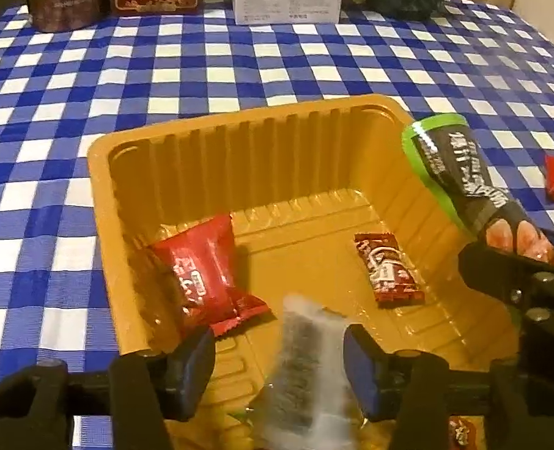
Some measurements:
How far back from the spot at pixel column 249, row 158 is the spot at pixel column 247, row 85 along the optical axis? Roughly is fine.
Roughly 13 cm.
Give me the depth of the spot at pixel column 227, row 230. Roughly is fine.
I'd say 26 cm.
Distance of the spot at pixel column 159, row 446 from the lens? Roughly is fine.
Estimated at 7 cm.
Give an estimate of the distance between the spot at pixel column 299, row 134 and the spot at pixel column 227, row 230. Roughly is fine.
It comes to 9 cm.
